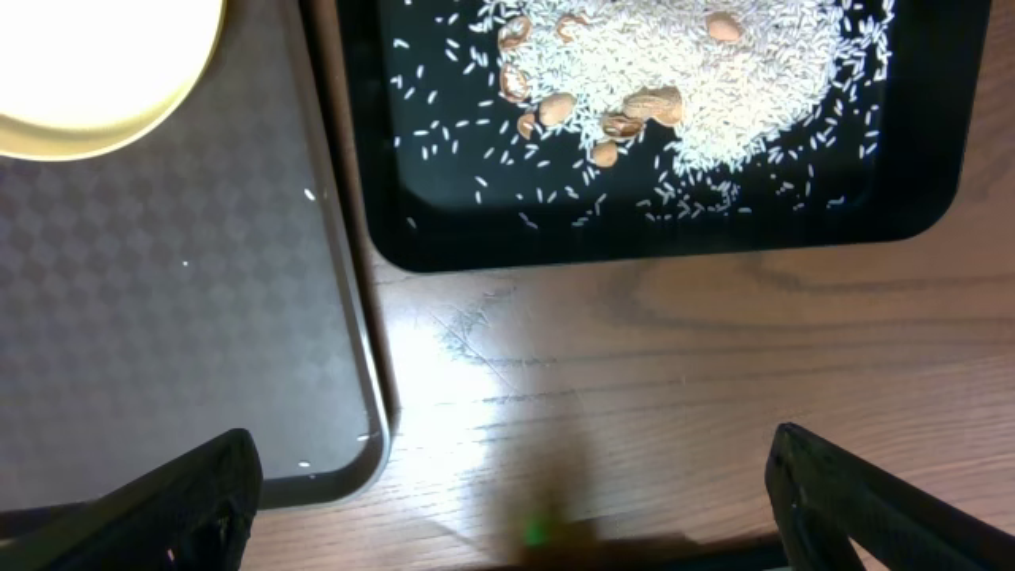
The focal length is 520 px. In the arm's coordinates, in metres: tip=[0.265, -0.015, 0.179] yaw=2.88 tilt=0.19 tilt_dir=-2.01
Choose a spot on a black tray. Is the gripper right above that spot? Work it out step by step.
Black tray: at (896, 187)
Going straight down, the gripper lands at: (493, 276)
Offset right in the image ~ 0.209 m
Offset up in the image ~ 0.043 m
Image right, in the arm's axes = (cos(yaw), sin(yaw)) = (cos(2.88), sin(2.88)) = (-0.966, 0.259)
Image up, in the arm's axes = (-sin(yaw), cos(yaw)) = (-0.259, -0.966)
Move = offset right * image right + offset up * image up = 0.209 * (-0.966, 0.259) + 0.043 * (-0.259, -0.966) = (-0.213, 0.013) m
Target = tip + move = (0.265, -0.015) + (-0.213, 0.013) = (0.052, -0.002) m
Length of the move = sqrt((-0.213)**2 + 0.013**2) = 0.213 m
Lined up (within 0.02 m)? 0.213 >= 0.02, so no
